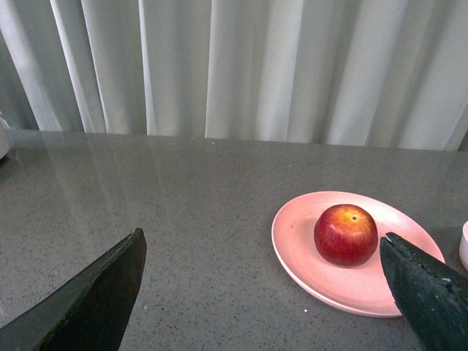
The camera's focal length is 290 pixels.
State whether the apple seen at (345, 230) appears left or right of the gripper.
Right

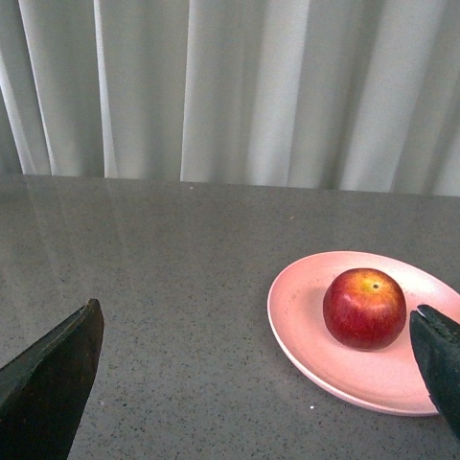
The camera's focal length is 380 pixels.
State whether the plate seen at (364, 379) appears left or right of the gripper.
Right

